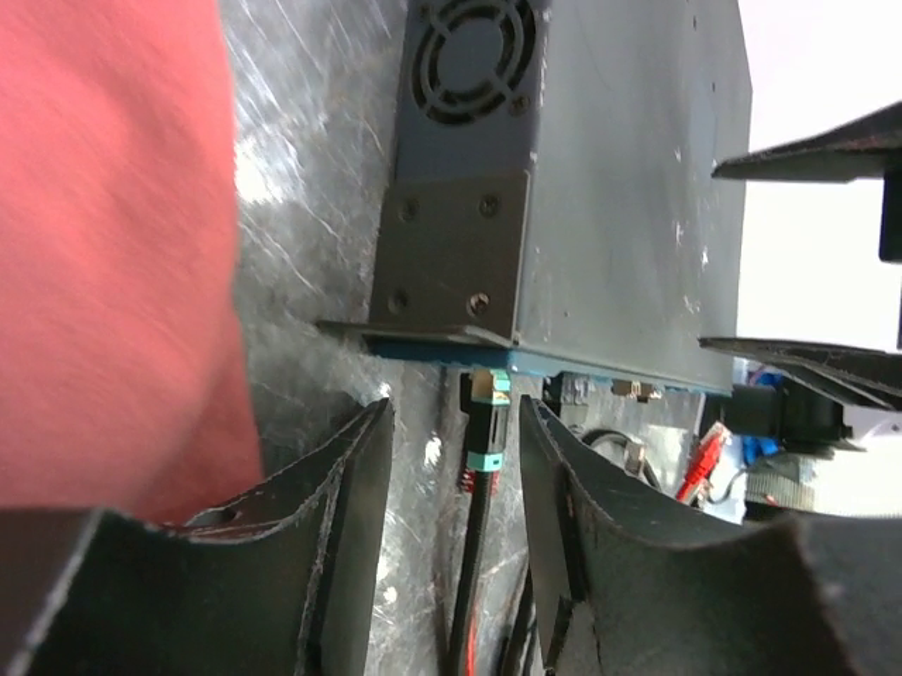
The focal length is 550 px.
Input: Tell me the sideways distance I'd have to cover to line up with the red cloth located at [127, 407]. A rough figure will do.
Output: 5 cm left
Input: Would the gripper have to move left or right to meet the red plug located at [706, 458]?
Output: right
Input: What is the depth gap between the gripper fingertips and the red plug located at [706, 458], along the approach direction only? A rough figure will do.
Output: ~9 cm
